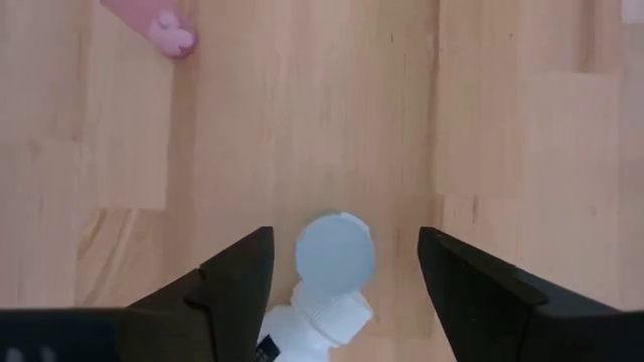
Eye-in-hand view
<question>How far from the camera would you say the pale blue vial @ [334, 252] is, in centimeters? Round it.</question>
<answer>~10 centimeters</answer>
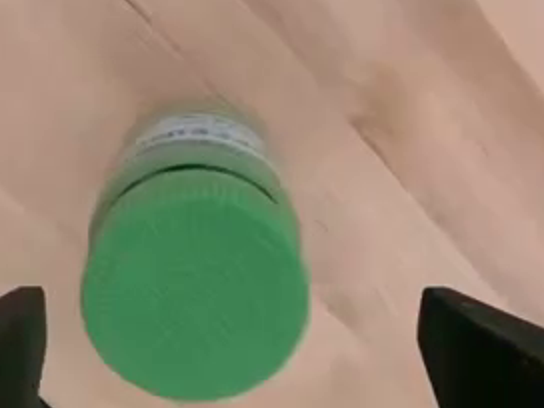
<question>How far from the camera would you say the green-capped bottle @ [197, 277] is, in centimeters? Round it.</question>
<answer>~12 centimeters</answer>
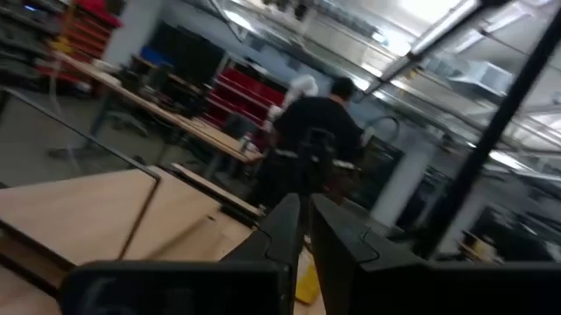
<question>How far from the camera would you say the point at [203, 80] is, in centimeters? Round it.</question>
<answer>~432 centimeters</answer>
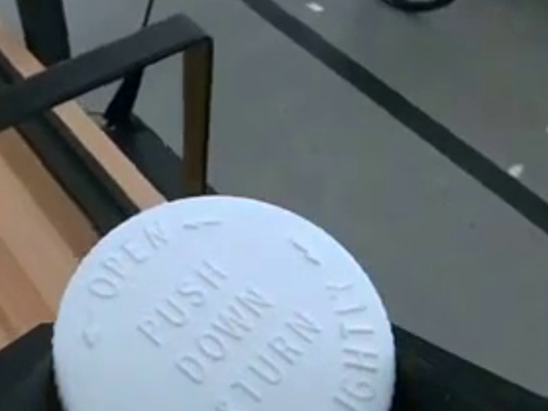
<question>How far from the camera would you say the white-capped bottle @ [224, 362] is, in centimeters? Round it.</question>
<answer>~9 centimeters</answer>
